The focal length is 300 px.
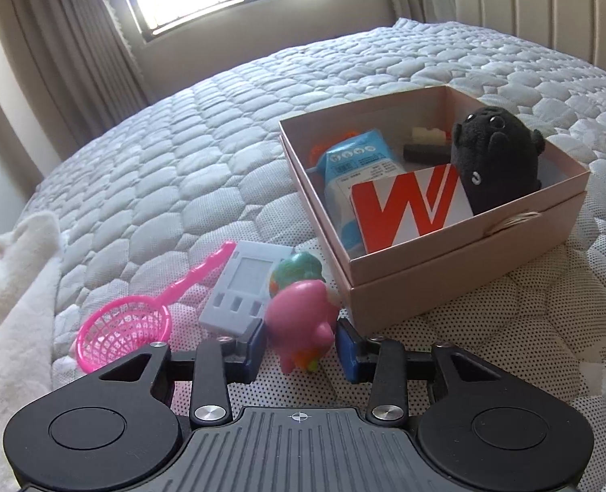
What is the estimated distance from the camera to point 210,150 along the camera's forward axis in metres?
0.43

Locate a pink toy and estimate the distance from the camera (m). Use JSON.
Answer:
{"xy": [303, 323], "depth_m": 0.135}

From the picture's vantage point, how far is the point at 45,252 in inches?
12.03

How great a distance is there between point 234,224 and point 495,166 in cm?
23.5

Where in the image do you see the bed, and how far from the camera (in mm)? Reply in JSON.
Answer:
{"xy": [169, 156], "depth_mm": 466}

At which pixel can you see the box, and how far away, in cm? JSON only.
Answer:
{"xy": [451, 265], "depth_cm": 14.9}

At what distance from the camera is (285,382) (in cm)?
17.2

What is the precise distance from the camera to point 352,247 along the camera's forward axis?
0.641 feet

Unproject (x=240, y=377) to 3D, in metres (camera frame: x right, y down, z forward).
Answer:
(-0.022, 0.047, 0.100)

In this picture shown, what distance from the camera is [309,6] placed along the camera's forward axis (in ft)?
4.80

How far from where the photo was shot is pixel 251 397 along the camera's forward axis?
6.65 inches

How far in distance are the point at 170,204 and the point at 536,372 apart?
400 millimetres

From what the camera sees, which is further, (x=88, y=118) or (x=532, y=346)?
(x=88, y=118)

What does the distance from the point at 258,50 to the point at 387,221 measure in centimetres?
182.6

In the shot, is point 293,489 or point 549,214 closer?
point 293,489

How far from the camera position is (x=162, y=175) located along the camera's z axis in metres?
0.42

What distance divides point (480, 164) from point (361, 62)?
55.3 centimetres

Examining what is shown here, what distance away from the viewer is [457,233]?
0.14 meters

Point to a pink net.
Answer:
[137, 321]

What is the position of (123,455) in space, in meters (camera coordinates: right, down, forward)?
(-0.037, 0.043, 0.042)

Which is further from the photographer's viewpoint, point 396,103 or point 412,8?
point 412,8
